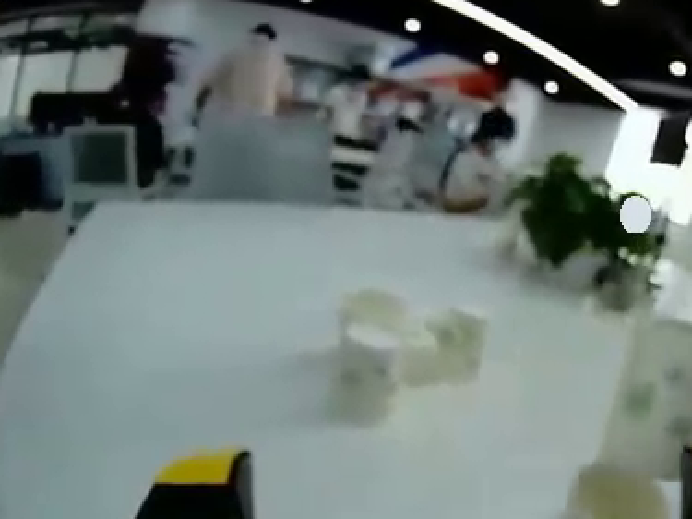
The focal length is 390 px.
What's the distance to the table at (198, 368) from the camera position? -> approx. 39.6 cm
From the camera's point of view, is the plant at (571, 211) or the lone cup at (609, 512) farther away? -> the plant
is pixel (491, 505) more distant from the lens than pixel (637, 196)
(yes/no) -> no
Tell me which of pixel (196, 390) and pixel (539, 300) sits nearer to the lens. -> pixel (196, 390)
